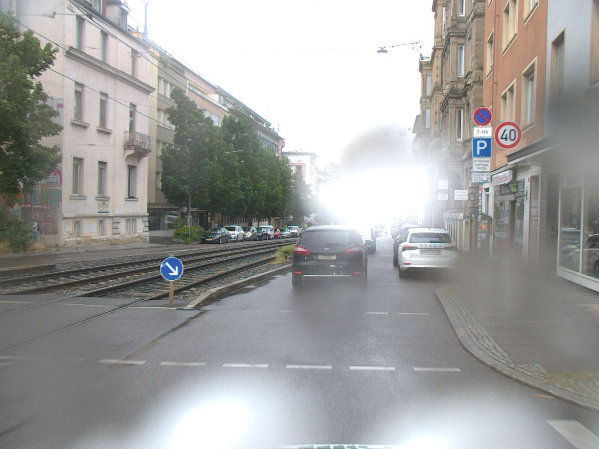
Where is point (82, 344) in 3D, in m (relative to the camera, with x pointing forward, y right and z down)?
(7.83, -2.77, 1.47)

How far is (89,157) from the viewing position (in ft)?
125

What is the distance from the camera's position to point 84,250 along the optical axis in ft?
112

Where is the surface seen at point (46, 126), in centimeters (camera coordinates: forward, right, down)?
(2960, -1224, -453)

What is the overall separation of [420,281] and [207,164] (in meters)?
39.8

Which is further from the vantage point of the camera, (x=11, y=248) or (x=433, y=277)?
(x=11, y=248)

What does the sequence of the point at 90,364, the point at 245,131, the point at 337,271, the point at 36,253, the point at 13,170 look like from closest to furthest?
1. the point at 90,364
2. the point at 337,271
3. the point at 13,170
4. the point at 36,253
5. the point at 245,131

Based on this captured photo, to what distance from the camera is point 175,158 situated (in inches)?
2212

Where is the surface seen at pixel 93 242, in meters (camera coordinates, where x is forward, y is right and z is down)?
(38.39, -12.97, 1.09)

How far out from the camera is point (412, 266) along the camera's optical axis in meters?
17.1

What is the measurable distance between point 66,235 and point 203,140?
20979 millimetres

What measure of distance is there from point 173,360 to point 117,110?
37.2 metres

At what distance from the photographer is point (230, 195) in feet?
200

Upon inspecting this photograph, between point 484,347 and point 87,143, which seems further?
point 87,143

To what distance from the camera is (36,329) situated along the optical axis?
898 cm

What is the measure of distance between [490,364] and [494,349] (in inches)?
24.0

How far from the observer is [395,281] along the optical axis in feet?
54.5

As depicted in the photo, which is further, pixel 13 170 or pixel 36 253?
pixel 36 253

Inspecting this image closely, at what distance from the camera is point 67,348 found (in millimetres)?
7685

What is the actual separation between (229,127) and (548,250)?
188 ft

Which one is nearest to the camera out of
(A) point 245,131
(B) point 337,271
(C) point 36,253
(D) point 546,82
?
(B) point 337,271

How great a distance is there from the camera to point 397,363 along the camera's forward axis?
6.83 m

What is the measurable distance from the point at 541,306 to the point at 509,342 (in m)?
2.80
